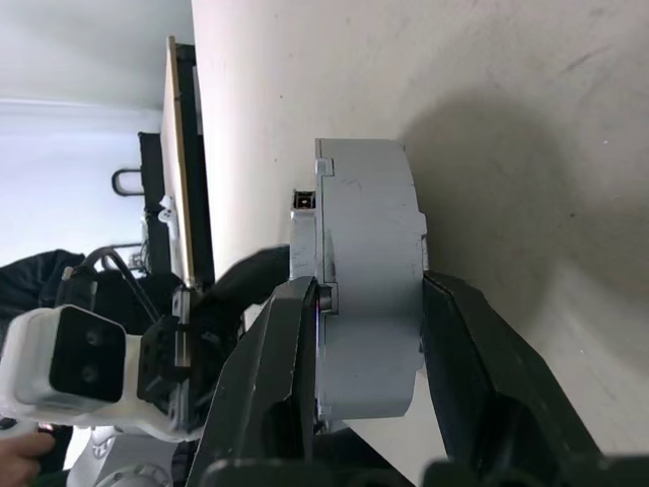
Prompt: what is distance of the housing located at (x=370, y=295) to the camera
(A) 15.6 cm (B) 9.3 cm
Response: B

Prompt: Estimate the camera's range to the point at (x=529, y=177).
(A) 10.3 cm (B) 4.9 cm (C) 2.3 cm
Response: A

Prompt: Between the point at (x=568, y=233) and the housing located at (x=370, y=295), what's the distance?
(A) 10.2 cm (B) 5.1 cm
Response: B

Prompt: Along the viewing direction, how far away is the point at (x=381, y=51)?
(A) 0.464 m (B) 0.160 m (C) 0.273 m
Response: B

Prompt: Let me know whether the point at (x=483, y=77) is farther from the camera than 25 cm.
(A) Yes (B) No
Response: B

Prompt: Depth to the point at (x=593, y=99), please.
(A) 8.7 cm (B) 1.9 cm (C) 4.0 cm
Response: A

